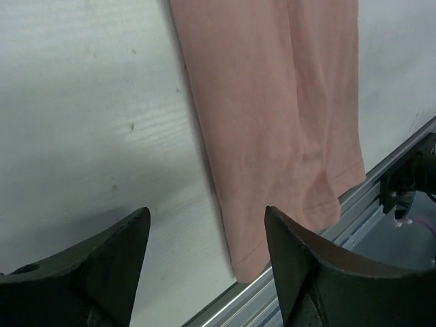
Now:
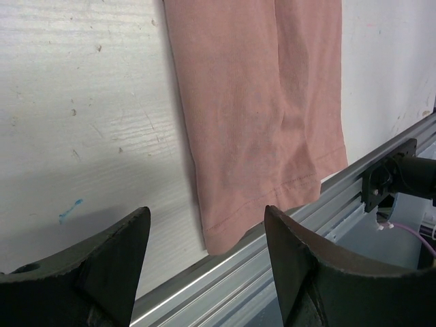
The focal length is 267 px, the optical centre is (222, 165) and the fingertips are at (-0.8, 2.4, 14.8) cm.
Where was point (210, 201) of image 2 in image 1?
[237, 238]
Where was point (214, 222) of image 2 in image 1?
[242, 255]
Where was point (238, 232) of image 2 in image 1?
[263, 262]
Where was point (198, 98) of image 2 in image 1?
[223, 154]
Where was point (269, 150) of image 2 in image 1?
[290, 184]
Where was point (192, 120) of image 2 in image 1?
[218, 173]
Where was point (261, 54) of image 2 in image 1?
[281, 101]
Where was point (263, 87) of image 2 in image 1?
[283, 131]
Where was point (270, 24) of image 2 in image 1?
[288, 70]
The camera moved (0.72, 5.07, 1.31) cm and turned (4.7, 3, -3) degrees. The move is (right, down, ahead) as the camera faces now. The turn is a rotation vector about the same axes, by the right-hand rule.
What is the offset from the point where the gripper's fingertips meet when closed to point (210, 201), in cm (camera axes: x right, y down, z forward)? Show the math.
Same point in image 1: (237, 238)
Lens distortion: small
With the camera's turn undone = (237, 238) rotated by (-4.7, -3, 3) degrees = (219, 262)
Parallax in y = 262 - 201 = 61 px
Pixels from centre = 262 - 165 = 97 px
Depth = (focal length * move down - pixels from centre * move ahead) / parallax = (267 * 5.07 - 97 * 1.31) / 61 = (1353.69 - 127.07) / 61 = 1226.62 / 61 = 20.1 cm
Right of the camera = (x - centre x) * depth / focal length = (210 - 222) * 20.1 / 267 = -0.9 cm
Down from the camera = (y - centre y) * depth / focal length = (201 - 165) * 20.1 / 267 = 2.7 cm
From the fingertips = (right, down, depth) - fingertips = (-0.9, 2.7, 20.1) - (-0.8, 2.4, 14.8) = (-0.1, 0.3, 5.3) cm
Would closing now pinch that exact spot? no
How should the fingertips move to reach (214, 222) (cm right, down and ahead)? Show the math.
Same point in image 1: (242, 255)
Lens distortion: small
With the camera's turn undone = (242, 255) rotated by (-4.7, -3, 3) degrees = (223, 281)
Parallax in y = 281 - 222 = 59 px
Pixels from centre = 281 - 165 = 116 px
Depth = (focal length * move down - pixels from centre * move ahead) / parallax = (267 * 5.07 - 116 * 1.31) / 59 = (1353.69 - 151.96) / 59 = 1201.73 / 59 = 20.4 cm
Right of the camera = (x - centre x) * depth / focal length = (214 - 222) * 20.4 / 267 = -0.6 cm
Down from the camera = (y - centre y) * depth / focal length = (222 - 165) * 20.4 / 267 = 4.4 cm
From the fingertips = (right, down, depth) - fingertips = (-0.6, 4.4, 20.4) - (-0.8, 2.4, 14.8) = (0.2, 2.0, 5.6) cm
Would closing now pinch that exact spot? no
